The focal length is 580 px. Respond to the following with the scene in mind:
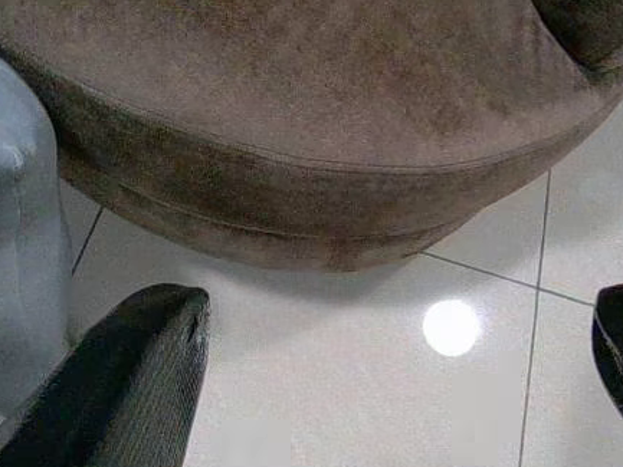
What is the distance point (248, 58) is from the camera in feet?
1.24

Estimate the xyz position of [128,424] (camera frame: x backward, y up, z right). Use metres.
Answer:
(-0.069, -0.022, -0.021)

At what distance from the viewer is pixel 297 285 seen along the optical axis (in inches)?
29.04

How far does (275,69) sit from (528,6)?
0.21 m

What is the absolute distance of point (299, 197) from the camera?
449mm

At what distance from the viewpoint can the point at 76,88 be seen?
386 mm

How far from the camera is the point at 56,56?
0.38m

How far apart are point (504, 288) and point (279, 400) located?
338mm

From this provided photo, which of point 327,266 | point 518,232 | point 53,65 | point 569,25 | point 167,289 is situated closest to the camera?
point 167,289

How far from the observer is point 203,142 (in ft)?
1.32

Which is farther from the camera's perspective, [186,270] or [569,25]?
[186,270]

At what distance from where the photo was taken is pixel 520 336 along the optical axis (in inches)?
29.77

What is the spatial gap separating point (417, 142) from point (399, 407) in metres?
0.40

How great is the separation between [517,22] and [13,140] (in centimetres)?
35.1

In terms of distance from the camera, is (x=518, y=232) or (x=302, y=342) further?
(x=518, y=232)

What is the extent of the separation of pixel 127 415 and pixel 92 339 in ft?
0.04

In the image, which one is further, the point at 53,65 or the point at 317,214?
the point at 317,214

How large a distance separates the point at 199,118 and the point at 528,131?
0.797 feet

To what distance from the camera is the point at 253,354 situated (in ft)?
2.28

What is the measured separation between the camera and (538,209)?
32.98 inches

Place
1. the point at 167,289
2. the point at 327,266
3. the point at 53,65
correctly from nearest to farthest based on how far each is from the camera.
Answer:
the point at 167,289, the point at 53,65, the point at 327,266

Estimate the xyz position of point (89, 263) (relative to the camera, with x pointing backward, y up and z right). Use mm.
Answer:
(-706, -36, -258)

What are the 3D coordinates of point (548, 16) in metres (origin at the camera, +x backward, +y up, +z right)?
(-0.443, 0.168, 0.183)
